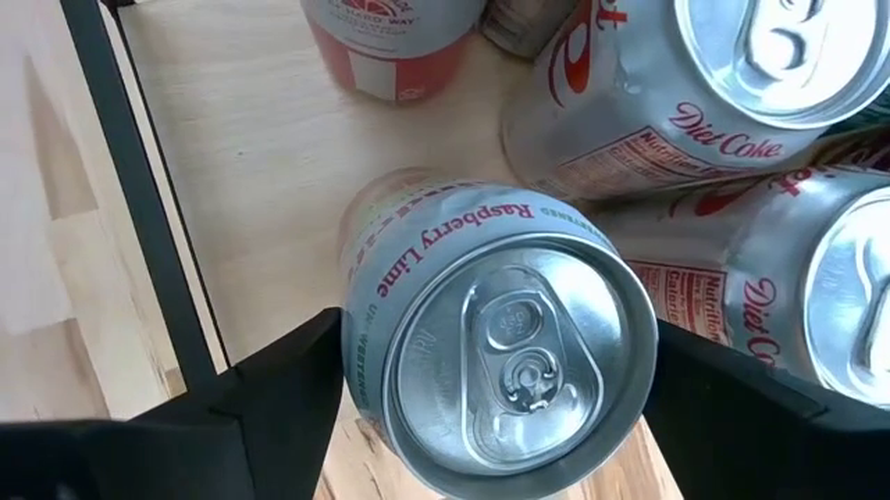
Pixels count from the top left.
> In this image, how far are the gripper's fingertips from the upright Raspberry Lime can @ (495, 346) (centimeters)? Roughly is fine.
Roughly 3 centimeters.
